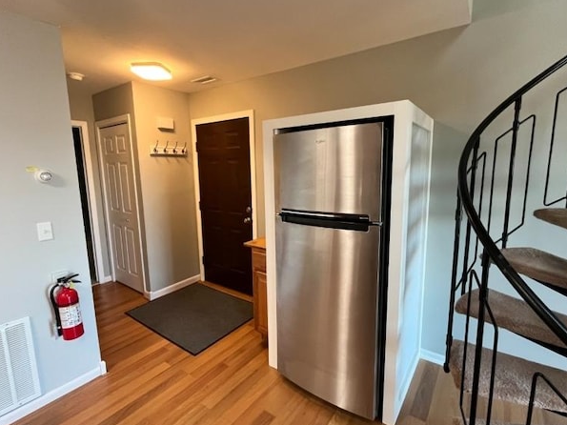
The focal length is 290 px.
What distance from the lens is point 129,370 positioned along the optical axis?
7.56 ft

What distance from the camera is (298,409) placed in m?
1.93

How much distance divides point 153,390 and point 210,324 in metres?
0.85

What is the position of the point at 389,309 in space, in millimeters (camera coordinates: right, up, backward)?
(599, -547, -1667)

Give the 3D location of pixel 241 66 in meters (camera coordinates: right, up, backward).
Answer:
(-0.39, 1.35, -2.70)

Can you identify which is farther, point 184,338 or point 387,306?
point 184,338

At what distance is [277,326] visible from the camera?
2121 mm

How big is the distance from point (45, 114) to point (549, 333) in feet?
9.27

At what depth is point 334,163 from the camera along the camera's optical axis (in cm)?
165

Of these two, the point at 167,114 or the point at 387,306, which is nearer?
the point at 387,306

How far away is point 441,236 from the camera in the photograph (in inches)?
86.1

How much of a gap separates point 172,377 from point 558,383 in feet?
7.42

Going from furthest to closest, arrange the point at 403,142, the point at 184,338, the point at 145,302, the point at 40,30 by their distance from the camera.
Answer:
1. the point at 145,302
2. the point at 184,338
3. the point at 40,30
4. the point at 403,142

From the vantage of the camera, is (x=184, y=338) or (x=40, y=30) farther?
(x=184, y=338)

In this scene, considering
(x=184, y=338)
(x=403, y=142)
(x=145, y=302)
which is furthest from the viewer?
(x=145, y=302)

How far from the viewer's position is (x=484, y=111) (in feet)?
6.36

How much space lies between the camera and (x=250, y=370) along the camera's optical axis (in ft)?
7.52

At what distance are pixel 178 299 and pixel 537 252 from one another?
10.8 ft

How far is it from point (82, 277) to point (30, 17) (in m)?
1.67

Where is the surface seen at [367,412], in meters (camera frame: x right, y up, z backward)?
(0.50, -1.20, -1.77)

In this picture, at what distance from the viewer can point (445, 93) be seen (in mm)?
2057

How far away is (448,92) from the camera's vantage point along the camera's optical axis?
6.72 ft

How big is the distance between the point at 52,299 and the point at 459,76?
310 centimetres
